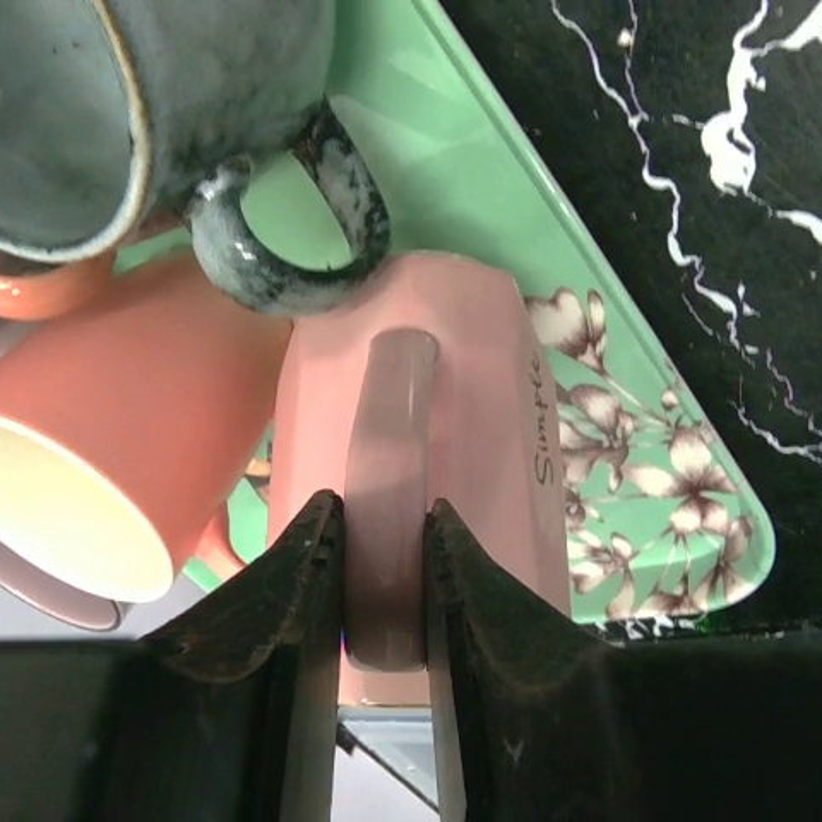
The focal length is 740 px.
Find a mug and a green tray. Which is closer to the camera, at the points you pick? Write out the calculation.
Mug: pixel (93, 444), depth ≈ 18.2 cm
Green tray: pixel (668, 530), depth ≈ 27.1 cm
Comparison: 18.2 < 27.1
Answer: mug
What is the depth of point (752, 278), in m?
0.200
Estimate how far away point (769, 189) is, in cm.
18.3
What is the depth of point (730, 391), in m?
0.227
